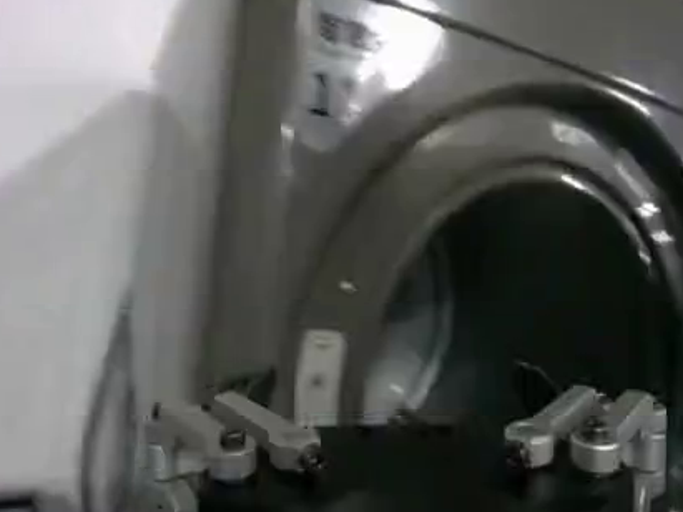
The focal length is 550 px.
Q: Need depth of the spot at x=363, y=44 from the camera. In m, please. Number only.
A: 0.417
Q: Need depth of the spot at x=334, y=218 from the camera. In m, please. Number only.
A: 0.408
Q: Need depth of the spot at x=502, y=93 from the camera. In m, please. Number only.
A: 0.466
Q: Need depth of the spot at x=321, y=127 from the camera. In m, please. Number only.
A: 0.404
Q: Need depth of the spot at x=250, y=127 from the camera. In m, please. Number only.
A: 0.390
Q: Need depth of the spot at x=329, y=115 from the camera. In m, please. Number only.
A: 0.407
